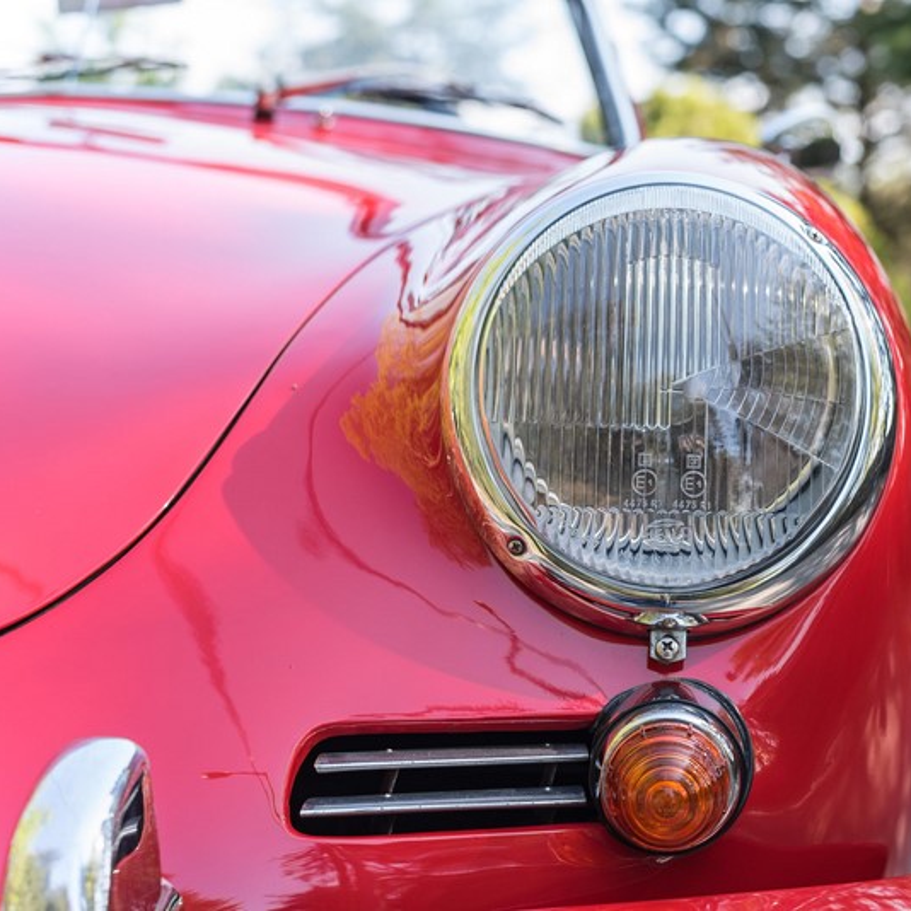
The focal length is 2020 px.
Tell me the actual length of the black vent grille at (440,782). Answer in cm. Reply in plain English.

The maximum extent of the black vent grille at (440,782) is roughly 12.9 cm.

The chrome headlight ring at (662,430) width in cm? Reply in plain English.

The physical width of the chrome headlight ring at (662,430) comes out to 19.8 cm.

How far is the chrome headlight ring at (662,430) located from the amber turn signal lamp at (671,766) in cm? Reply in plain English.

Straight-line distance, the chrome headlight ring at (662,430) to the amber turn signal lamp at (671,766): 14.9 cm.

